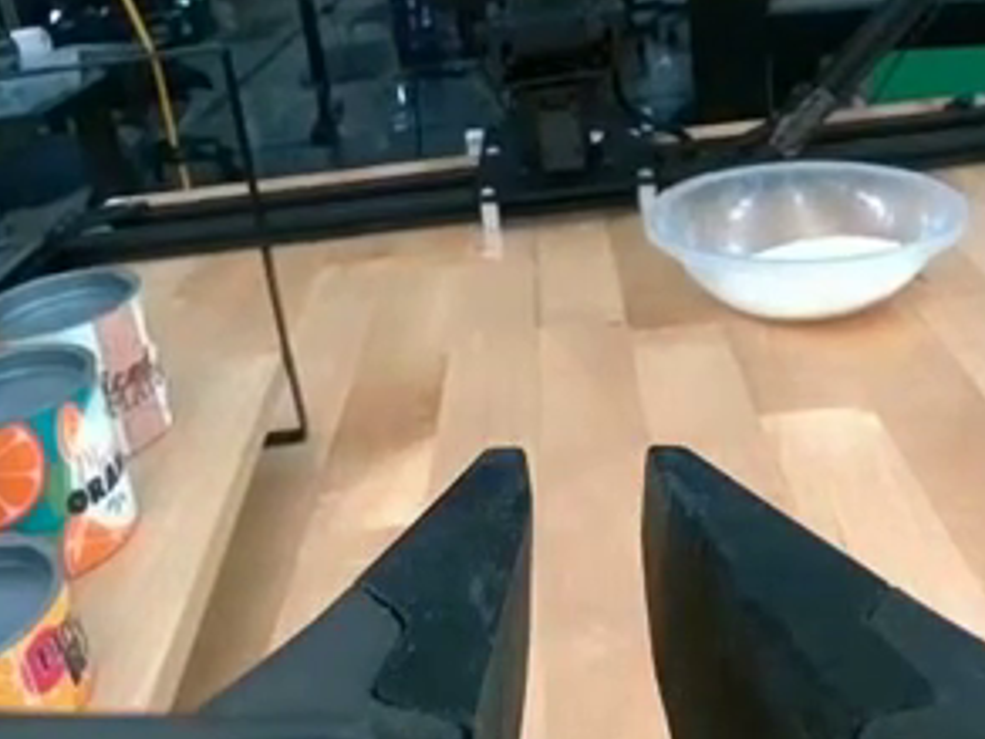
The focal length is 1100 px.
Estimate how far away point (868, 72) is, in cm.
71.7
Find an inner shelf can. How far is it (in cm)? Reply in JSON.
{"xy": [75, 308], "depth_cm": 40.8}
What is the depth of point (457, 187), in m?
0.79
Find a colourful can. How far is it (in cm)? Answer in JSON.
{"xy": [1, 423], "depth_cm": 34.0}
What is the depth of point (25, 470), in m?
0.32
